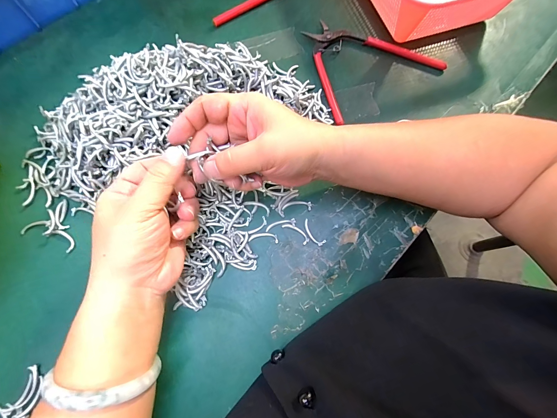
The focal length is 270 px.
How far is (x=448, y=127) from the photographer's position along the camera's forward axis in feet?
0.747

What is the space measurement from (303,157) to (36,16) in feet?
1.302

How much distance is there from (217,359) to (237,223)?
0.121 m

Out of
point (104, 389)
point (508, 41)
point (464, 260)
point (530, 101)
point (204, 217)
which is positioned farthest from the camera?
point (530, 101)

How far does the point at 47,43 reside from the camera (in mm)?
340

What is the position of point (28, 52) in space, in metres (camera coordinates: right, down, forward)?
(-0.309, -0.193, 0.335)

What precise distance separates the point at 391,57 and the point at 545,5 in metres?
0.229

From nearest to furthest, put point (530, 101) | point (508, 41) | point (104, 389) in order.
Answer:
point (104, 389)
point (508, 41)
point (530, 101)

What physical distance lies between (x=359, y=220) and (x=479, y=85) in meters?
0.224

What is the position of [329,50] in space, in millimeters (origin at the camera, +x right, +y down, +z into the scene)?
(63, -194, 332)

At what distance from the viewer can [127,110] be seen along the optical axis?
0.836 ft

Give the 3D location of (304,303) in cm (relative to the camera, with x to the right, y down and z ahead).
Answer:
(2.4, 8.7, 25.0)

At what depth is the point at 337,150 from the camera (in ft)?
0.705

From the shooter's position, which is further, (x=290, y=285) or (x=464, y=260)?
(x=464, y=260)

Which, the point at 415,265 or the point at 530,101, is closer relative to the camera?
the point at 415,265

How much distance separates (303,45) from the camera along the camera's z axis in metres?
0.339

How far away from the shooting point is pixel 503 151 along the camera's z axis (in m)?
0.218

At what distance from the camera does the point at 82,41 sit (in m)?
0.344

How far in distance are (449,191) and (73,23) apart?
481 mm

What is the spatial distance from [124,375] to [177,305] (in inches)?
2.90

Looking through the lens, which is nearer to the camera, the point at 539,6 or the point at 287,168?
the point at 287,168

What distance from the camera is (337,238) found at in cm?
26.7

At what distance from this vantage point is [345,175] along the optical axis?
232 millimetres
